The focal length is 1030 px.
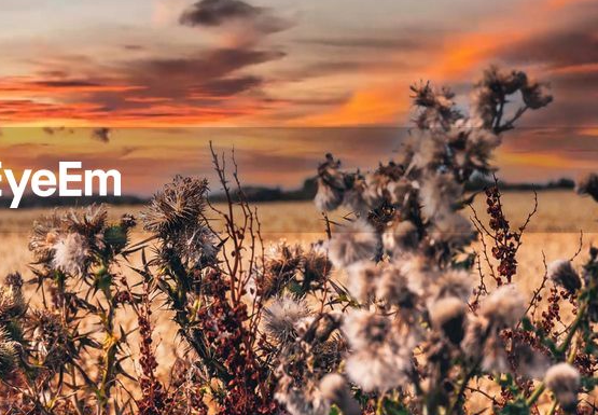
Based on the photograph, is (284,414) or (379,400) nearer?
(379,400)

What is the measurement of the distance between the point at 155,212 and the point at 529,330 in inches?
51.7

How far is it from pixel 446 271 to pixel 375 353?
0.94 feet

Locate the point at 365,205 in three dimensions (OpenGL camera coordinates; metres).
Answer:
(0.18, 0.01, -2.91)

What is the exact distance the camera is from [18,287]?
3982 millimetres

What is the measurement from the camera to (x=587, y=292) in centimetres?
301

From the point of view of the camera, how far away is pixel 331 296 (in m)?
3.90

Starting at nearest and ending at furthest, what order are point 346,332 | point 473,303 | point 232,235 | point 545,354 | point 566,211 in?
point 346,332 < point 545,354 < point 232,235 < point 473,303 < point 566,211

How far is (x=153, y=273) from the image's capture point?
3.80 metres

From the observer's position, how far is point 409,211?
110 inches

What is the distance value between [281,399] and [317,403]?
0.14m

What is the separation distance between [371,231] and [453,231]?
0.26 metres

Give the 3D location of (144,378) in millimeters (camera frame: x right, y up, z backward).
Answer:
(-524, -585, -3476)

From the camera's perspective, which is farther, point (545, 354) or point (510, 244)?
point (510, 244)

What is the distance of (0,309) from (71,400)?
64 centimetres

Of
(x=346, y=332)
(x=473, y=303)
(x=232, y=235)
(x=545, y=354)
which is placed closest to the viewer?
(x=346, y=332)

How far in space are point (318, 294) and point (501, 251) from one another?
68cm

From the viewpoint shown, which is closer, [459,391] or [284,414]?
[459,391]

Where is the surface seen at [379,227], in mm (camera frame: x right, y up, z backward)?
(229, -59, -3044)

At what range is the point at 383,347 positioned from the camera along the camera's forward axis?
2563mm

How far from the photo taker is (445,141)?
2779 millimetres

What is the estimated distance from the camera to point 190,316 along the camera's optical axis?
367 cm

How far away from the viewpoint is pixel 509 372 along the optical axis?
2.69m
